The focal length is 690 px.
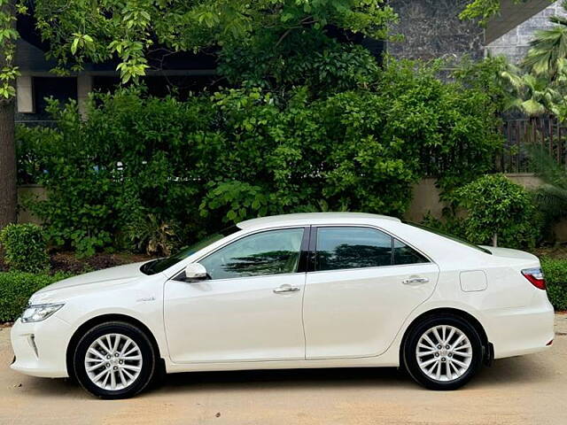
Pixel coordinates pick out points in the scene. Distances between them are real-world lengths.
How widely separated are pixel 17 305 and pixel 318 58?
628cm

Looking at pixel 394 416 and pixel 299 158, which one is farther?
pixel 299 158

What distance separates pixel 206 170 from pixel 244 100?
119cm

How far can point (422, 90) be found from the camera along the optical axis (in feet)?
34.1

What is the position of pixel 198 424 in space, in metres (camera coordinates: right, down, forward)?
(-0.63, 1.59, 5.19)

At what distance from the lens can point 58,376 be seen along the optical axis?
577 cm

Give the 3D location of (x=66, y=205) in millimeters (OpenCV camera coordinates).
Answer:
(-3300, -101, 10531)

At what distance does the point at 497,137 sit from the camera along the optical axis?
432 inches

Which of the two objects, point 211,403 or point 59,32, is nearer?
point 211,403

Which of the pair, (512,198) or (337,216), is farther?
(512,198)

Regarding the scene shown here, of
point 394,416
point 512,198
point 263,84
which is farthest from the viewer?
point 263,84

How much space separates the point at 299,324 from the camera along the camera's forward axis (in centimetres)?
575

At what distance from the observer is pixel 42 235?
9.41 meters

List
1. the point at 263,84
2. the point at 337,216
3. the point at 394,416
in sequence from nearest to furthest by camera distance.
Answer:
the point at 394,416, the point at 337,216, the point at 263,84

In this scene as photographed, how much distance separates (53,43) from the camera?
1135 cm

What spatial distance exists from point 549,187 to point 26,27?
10.9 meters

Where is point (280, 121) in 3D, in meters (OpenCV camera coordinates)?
(-0.05, -1.35, 10.30)

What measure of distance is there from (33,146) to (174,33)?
3039 mm

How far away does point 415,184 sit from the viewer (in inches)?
432

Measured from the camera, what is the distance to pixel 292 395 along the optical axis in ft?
19.1

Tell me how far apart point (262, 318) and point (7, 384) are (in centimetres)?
249

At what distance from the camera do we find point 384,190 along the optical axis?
34.4 feet

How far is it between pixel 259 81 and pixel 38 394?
711 centimetres
